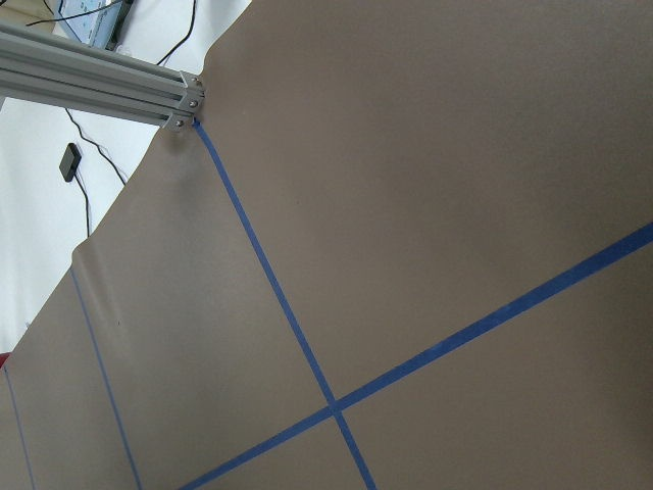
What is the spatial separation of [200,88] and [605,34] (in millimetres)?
409

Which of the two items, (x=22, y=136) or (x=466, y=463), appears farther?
(x=22, y=136)

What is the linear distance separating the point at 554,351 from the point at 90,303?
678 mm

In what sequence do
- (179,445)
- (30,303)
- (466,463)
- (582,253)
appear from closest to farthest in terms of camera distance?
1. (582,253)
2. (466,463)
3. (179,445)
4. (30,303)

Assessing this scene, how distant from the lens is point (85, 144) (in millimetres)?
964

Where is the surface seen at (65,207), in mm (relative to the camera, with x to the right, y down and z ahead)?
(-570, -78, 1027)

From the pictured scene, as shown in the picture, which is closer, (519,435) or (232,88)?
(519,435)

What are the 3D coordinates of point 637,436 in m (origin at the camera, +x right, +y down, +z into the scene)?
(0.194, 0.121, 0.292)

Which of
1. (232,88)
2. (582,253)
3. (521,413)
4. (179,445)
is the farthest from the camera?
(179,445)

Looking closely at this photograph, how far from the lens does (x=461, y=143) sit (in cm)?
35.9

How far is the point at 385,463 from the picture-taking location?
16.10 inches

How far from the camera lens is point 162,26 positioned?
79.6 cm

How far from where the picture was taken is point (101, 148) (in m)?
0.92

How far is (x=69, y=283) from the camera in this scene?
2.581 feet

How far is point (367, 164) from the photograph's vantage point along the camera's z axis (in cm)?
41.2

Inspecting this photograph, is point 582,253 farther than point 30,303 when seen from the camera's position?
No

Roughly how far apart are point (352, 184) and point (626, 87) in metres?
0.21

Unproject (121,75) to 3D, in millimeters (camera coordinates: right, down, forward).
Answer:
(-205, -169, 471)

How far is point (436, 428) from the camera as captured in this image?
14.89 inches

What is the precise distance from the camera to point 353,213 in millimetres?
424

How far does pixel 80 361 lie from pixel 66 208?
401 mm

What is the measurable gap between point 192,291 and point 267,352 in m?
0.14

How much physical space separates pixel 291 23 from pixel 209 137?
161 mm
